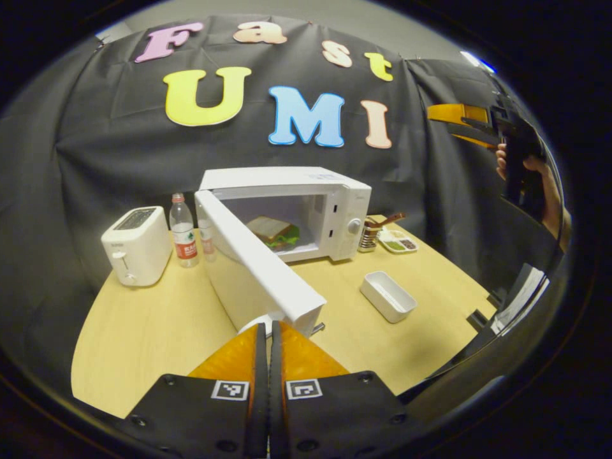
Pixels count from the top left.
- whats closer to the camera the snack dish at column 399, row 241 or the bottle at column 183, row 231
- The bottle.
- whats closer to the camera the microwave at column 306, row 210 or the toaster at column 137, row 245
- The toaster.
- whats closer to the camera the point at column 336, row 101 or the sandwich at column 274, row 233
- The sandwich at column 274, row 233.
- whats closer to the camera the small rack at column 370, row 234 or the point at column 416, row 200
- The small rack at column 370, row 234.
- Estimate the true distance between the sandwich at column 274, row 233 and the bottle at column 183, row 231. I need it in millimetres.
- 273 millimetres.
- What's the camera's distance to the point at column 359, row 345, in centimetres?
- 35.6 centimetres.
